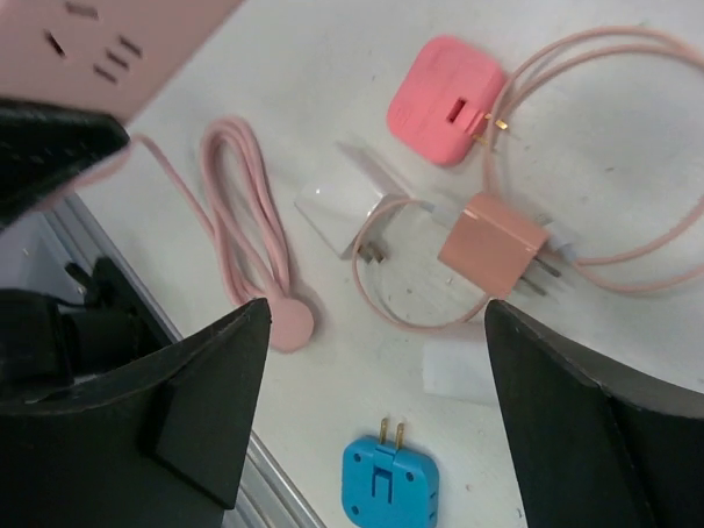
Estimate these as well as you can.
Taking the top-left corner as the origin, which would have the minimum y pixel coordinate, the white adapter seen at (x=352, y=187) or the pink charger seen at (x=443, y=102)?

the pink charger

With y growing downward, would a filter keeping objects whose y is greater than the y of the white adapter keep the pink charger?

no

